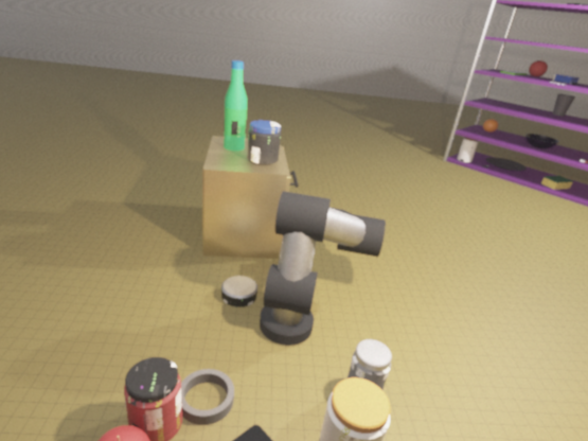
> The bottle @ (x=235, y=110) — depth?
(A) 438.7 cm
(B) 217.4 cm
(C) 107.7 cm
(C)
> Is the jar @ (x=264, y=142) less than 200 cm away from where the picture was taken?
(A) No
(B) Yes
(B)
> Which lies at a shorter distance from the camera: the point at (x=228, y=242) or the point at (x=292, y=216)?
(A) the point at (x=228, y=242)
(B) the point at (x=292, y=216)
(B)
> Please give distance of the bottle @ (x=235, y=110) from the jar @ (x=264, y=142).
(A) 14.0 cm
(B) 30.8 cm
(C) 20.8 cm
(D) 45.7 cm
(A)
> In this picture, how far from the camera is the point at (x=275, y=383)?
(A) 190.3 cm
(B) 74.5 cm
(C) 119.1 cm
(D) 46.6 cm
(B)
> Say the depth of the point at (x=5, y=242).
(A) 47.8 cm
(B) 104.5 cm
(B)
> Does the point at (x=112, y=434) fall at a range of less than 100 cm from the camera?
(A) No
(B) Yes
(B)
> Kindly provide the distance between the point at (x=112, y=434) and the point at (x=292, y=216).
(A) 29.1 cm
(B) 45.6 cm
(B)
